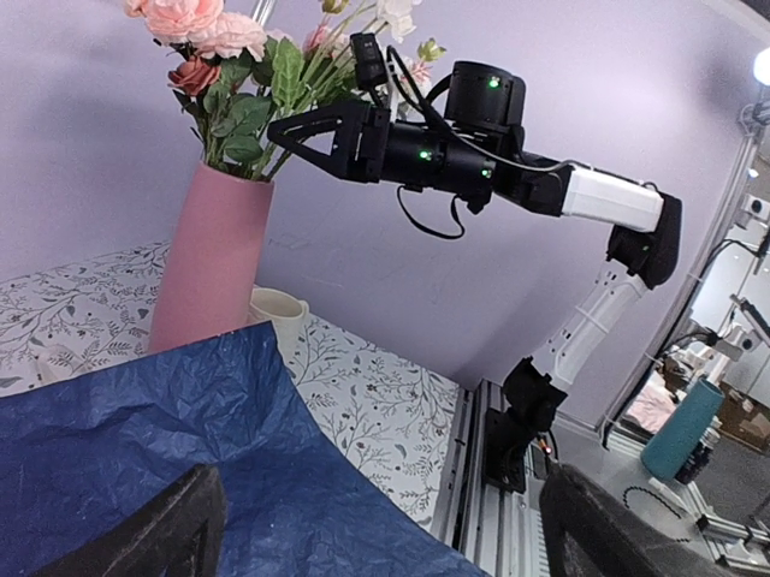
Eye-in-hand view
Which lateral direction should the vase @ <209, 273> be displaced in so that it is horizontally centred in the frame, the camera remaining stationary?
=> Right
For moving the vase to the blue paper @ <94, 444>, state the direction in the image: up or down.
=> Down
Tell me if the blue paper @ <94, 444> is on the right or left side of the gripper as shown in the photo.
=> Left
